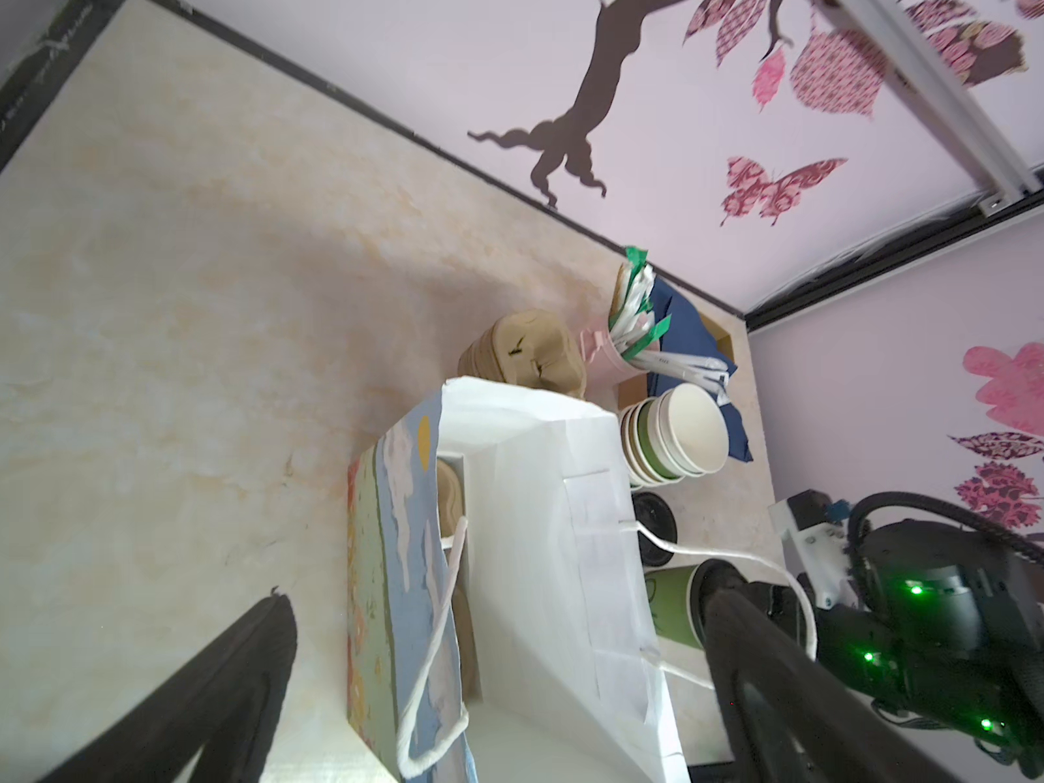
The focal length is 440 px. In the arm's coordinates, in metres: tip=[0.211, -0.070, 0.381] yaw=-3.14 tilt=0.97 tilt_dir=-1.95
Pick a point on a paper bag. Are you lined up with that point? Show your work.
Paper bag: pixel (569, 716)
Going straight down, the gripper lands at: (296, 589)
Gap right in the image ≈ 0.170 m
Gap up in the image ≈ -0.074 m
Image right, in the arm's axes = (cos(yaw), sin(yaw)) = (cos(-3.14), sin(-3.14)) = (-1.000, -0.002)
Image up, in the arm's axes = (-sin(yaw), cos(yaw)) = (0.002, -1.000)
Move = gap right * image right + gap up * image up = 0.170 * (-1.000, -0.002) + (-0.074) * (0.002, -1.000) = (-0.170, 0.074) m
Target = tip + move = (0.211, -0.070) + (-0.170, 0.074) = (0.041, 0.004) m
Distance to move = sqrt((-0.170)^2 + 0.074^2) = 0.185 m
Lined up (within 0.02 m)? 0.185 >= 0.02, so no
